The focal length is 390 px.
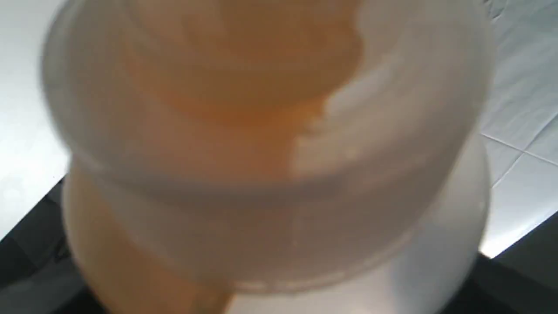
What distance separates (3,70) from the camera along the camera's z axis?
0.29 metres

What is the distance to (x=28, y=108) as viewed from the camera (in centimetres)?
33.0

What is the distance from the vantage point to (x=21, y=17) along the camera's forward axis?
283mm

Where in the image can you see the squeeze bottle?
[270, 183]

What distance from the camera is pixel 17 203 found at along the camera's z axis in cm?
37.3

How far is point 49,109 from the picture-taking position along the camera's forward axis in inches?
13.53

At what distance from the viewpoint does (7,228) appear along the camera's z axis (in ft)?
1.23

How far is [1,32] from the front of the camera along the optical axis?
0.898 feet

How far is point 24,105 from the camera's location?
1.064ft
